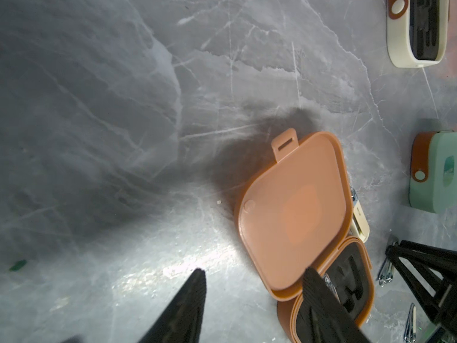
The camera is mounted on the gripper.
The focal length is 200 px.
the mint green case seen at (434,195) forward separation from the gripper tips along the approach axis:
16.3 cm.
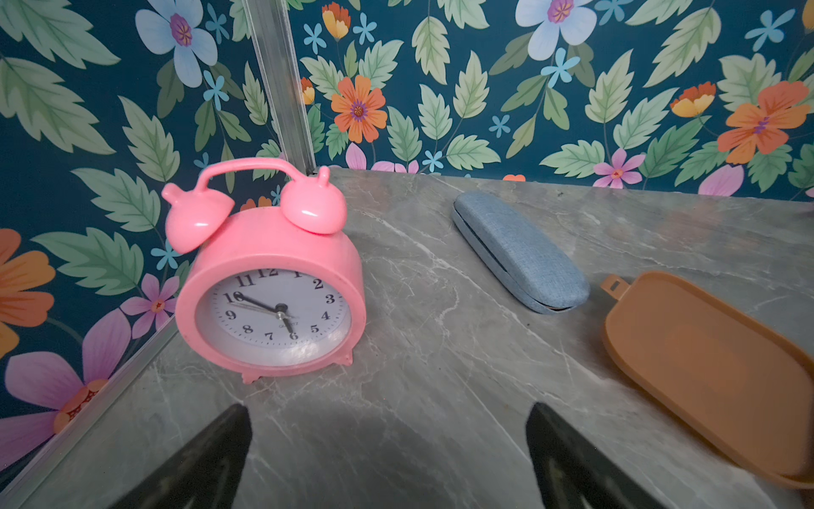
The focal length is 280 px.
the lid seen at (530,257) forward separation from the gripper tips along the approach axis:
15.6 cm.
